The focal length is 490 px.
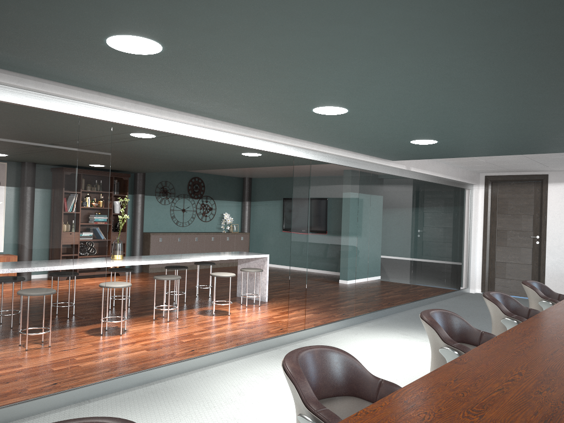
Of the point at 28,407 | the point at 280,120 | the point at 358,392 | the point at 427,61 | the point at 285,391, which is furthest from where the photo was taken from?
the point at 280,120

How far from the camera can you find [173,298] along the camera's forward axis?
7.18 metres

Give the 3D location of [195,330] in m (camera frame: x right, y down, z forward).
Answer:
(-0.94, 1.29, 5.30)

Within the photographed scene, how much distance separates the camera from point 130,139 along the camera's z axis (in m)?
5.20

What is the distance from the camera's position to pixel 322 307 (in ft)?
17.6

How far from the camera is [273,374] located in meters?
3.93

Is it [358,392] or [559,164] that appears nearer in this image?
[358,392]

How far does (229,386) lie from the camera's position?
11.8ft

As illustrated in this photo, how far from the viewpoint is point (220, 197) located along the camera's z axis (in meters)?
12.1

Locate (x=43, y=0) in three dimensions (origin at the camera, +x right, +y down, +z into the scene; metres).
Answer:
(-0.88, -0.77, 1.79)

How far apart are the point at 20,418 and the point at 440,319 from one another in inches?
101

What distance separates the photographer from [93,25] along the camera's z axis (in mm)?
2018

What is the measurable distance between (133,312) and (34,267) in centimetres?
330

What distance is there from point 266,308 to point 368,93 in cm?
430

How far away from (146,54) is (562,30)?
1.79m

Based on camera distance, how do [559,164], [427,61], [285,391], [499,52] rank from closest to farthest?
[499,52] < [427,61] < [285,391] < [559,164]

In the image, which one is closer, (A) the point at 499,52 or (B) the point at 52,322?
(A) the point at 499,52

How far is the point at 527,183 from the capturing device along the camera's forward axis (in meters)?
8.50

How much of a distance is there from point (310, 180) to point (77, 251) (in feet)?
8.55

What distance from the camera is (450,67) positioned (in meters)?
2.39

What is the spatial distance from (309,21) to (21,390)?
2686 millimetres

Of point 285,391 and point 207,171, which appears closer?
point 285,391

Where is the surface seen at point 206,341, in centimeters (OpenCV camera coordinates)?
(-75, 129, 487)
